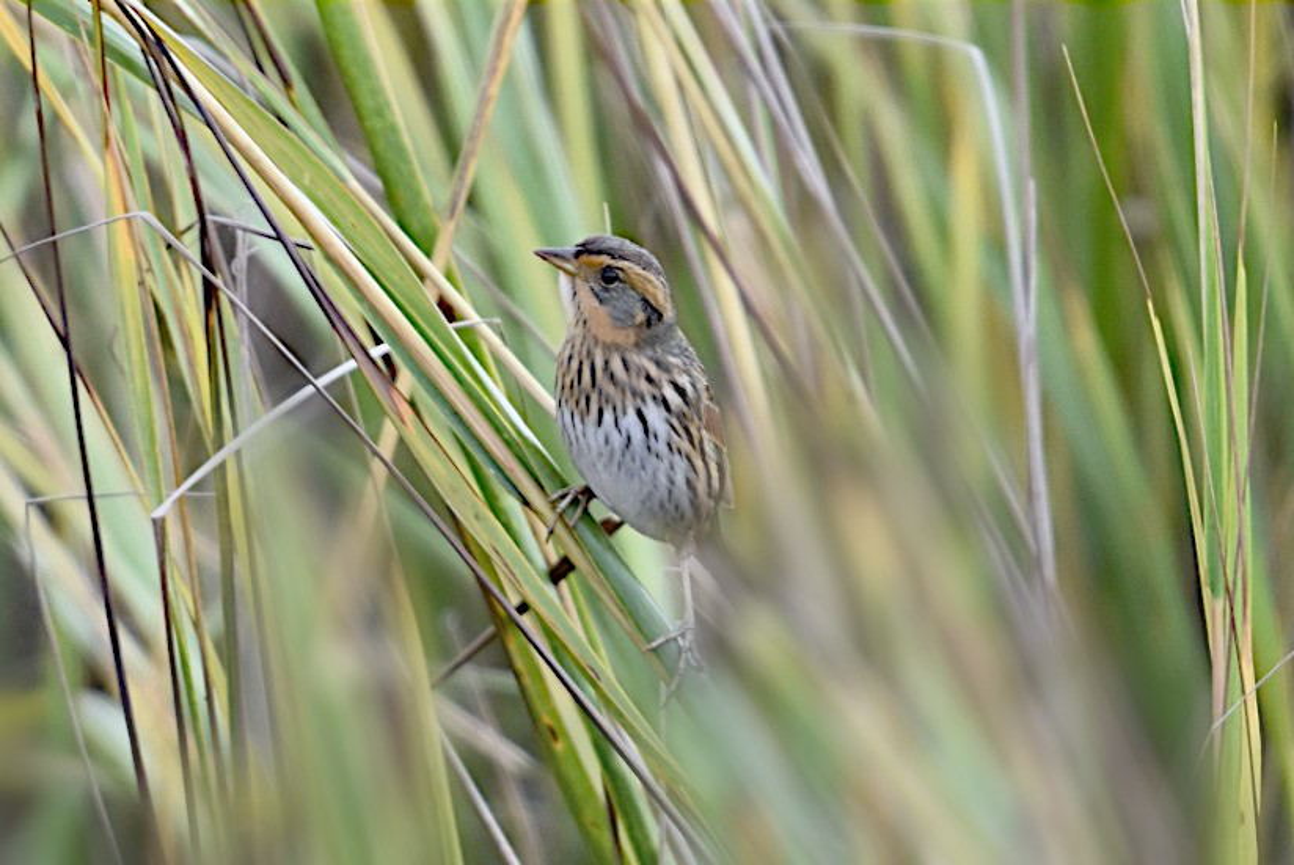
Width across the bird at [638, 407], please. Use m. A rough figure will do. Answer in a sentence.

To grasp the bird at [638, 407], the gripper must open about 0.03 meters.

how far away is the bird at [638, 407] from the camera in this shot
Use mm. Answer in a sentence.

The range from the camera to the bird at [638, 407] is 446 millimeters.

